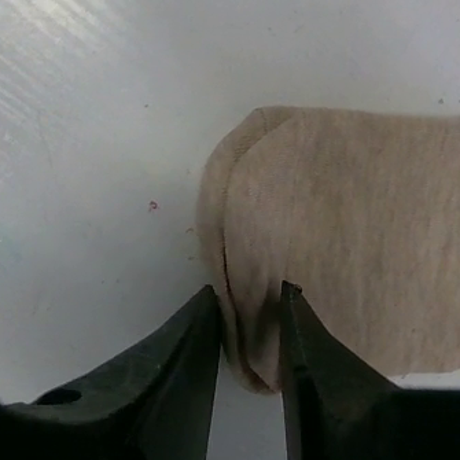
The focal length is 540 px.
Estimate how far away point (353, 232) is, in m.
0.158
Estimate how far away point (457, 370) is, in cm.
18.2
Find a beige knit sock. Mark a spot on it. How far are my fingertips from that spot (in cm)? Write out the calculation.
Where the fingertips would meet: pixel (248, 300), depth ≈ 14.9 cm
Beige knit sock: pixel (451, 243), depth ≈ 16.8 cm
Ahead = object depth − fingertip depth = 16.8 − 14.9 = 1.9 cm
Right of the fingertips ≈ 6.2 cm
Down from the fingertips ≈ -1.5 cm
Total distance = √(ahead² + right² + down²) = √(1.9² + 6.2² + (-1.5)²) = 6.7 cm
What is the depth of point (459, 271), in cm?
17.1
